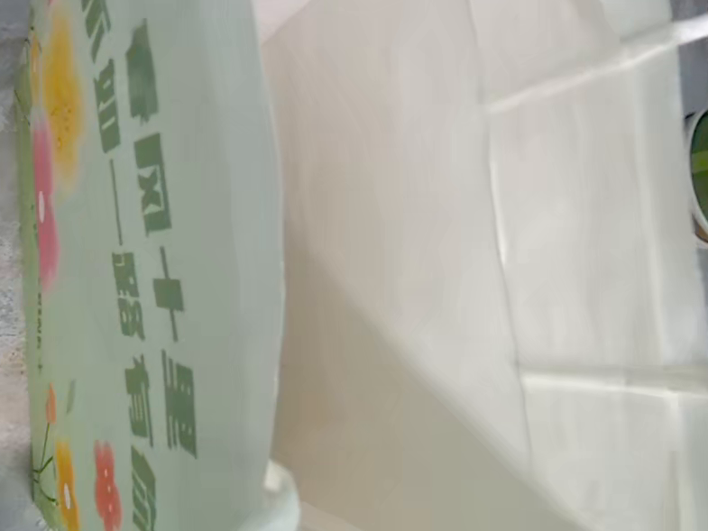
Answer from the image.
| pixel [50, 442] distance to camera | 23 centimeters |
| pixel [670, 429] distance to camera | 17 centimeters |
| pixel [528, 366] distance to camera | 19 centimeters |
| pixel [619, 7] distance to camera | 16 centimeters |
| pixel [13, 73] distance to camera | 30 centimeters |
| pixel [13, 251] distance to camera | 29 centimeters |
